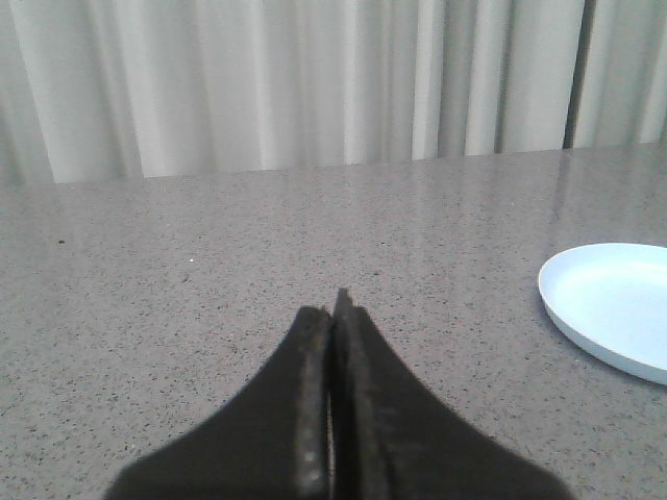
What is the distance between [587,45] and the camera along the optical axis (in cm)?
76.9

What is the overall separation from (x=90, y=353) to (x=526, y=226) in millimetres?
446

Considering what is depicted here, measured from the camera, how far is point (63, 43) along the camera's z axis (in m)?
0.687

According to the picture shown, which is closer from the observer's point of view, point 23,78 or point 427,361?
point 427,361

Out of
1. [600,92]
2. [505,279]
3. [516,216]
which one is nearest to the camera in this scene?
[505,279]

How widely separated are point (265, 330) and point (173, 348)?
70mm

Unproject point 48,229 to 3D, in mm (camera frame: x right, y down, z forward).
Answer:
(-336, 3, 605)

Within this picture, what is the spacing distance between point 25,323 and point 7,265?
12.8 centimetres

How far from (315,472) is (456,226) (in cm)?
53.2

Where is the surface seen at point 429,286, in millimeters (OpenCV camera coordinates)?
(86, 54, 459)

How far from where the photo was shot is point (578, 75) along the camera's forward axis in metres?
0.790

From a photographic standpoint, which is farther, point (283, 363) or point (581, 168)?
point (581, 168)

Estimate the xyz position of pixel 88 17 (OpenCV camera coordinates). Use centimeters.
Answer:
(-33.1, -28.2, 69.2)

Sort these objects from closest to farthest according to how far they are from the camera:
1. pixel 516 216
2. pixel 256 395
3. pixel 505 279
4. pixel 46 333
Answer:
pixel 256 395, pixel 46 333, pixel 505 279, pixel 516 216

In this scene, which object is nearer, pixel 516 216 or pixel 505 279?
pixel 505 279

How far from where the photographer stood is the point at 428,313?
423mm

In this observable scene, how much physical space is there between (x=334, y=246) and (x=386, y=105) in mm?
328

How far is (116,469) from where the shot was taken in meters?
0.295

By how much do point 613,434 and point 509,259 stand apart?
8.42 inches

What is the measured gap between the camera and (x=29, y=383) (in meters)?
0.363

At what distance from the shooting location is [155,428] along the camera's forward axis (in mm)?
321

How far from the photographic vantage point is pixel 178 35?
27.73 inches

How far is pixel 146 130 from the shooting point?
0.740m
